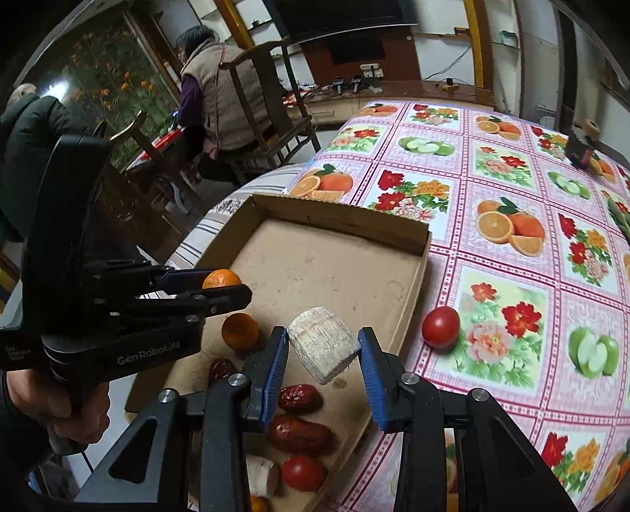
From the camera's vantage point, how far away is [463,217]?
0.739 feet

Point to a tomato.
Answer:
(303, 472)

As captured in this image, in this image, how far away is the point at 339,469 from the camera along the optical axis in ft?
0.377

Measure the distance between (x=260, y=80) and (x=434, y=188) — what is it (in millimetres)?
1022

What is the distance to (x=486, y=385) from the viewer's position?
0.141 m

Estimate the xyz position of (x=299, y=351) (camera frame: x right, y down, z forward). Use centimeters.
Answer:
(-1.0, 3.9, 11.2)

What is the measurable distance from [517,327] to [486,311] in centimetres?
3.4

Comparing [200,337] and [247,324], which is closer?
[200,337]

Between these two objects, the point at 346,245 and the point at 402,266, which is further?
the point at 346,245

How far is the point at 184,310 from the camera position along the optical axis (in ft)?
0.379

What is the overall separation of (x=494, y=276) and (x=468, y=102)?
1816mm

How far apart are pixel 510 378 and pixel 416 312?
104 millimetres

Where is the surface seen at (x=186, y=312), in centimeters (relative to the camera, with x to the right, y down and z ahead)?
(-7.4, 2.3, 11.7)

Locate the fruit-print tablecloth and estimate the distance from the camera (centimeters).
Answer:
[511, 177], 23.2 centimeters

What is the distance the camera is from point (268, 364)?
0.087 m

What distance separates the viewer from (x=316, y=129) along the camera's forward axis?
6.651ft

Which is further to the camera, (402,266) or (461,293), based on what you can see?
(402,266)

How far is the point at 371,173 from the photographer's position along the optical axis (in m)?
0.299

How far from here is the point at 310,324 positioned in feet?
0.372
